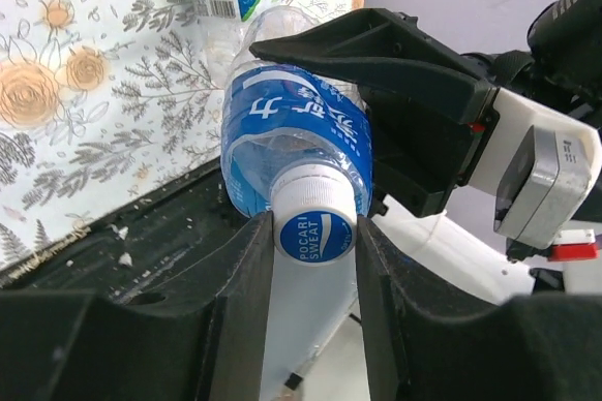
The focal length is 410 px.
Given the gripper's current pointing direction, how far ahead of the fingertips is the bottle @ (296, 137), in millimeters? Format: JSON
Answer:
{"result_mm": 31}
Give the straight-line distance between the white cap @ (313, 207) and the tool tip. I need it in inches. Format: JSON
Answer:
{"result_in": 0.7}
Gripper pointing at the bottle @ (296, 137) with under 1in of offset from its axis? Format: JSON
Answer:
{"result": true}
